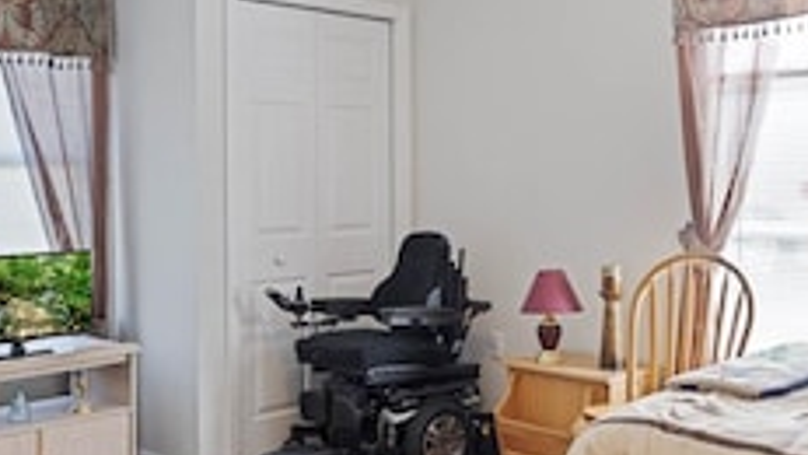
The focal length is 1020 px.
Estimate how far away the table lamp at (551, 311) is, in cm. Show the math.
Endpoints: (551, 267), (551, 355)
Actual size ≈ 35.5 cm
Apparent size = 355 − 267 = 88 px
Depth = focal length × actual size / apparent size = 1020 × 35.5 / 88 = 411.5 cm
